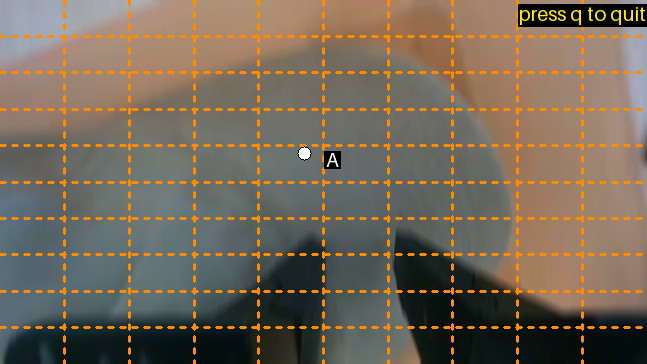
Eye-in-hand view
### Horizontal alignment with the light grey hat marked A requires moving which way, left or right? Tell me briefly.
Left, that's it.

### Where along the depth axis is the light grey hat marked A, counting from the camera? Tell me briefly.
Close to 109 mm.

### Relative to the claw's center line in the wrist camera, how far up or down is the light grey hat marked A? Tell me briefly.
Looks like 28 mm up.

